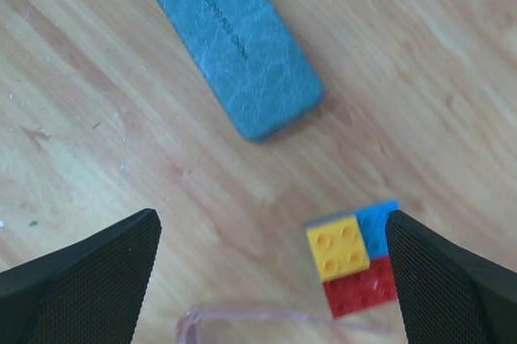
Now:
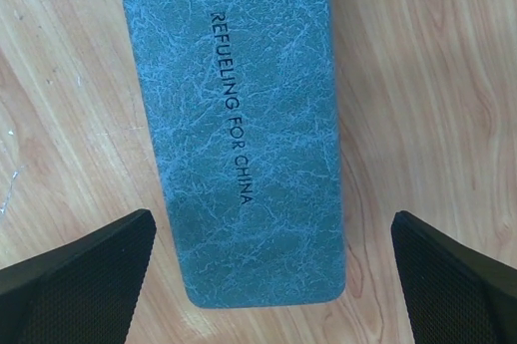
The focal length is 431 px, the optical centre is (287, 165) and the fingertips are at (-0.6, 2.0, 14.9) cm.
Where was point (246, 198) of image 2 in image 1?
[246, 56]
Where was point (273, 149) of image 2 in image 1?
[247, 25]
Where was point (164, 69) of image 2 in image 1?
[182, 13]
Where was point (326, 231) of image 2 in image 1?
[293, 53]
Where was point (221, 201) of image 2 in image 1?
[235, 65]
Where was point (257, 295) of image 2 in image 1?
[277, 110]
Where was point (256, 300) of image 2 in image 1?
[278, 114]
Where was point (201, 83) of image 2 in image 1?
[200, 11]
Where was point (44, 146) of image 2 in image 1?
[136, 113]
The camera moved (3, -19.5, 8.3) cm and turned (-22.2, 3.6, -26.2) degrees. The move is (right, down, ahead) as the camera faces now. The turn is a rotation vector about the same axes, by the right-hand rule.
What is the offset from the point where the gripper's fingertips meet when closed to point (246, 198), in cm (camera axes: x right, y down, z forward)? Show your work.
Same point in image 1: (246, 56)
Lens distortion: small
Corrected for the turn = (246, 56) rotated by (22.2, -3.6, 26.2) degrees = (315, -163)
Parallax in y = -163 - 198 = -361 px
Pixels from centre = -163 - 165 = -328 px
Depth = (focal length * move down - pixels from centre * move ahead) / parallax = (431 * (-19.5) - (-328) * 8.3) / (-361) = (-8404.5 - (-2722.4)) / (-361) = -5682.1 / (-361) = 15.7 cm
Right of the camera = (x - centre x) * depth / focal length = (246 - 287) * 15.7 / 431 = -1.5 cm
Down from the camera = (y - centre y) * depth / focal length = (198 - 165) * 15.7 / 431 = 1.2 cm
Offset = (right, down, depth) - fingertips = (-1.5, 1.2, 15.7) - (-0.6, 2.0, 14.9) = (-0.9, -0.8, 0.8) cm
Is that point where the fingertips would close? maybe
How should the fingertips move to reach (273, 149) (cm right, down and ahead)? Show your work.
Same point in image 1: (247, 25)
Lens distortion: small
Corrected for the turn = (247, 25) rotated by (22.2, -3.6, 26.2) degrees = (334, -205)
Parallax in y = -205 - 149 = -354 px
Pixels from centre = -205 - 165 = -370 px
Depth = (focal length * move down - pixels from centre * move ahead) / parallax = (431 * (-19.5) - (-370) * 8.3) / (-354) = (-8404.5 - (-3071)) / (-354) = -5333.5 / (-354) = 15.1 cm
Right of the camera = (x - centre x) * depth / focal length = (273 - 287) * 15.1 / 431 = -0.5 cm
Down from the camera = (y - centre y) * depth / focal length = (149 - 165) * 15.1 / 431 = -0.6 cm
Offset = (right, down, depth) - fingertips = (-0.5, -0.6, 15.1) - (-0.6, 2.0, 14.9) = (0.1, -2.6, 0.2) cm
Is that point where the fingertips would close? no
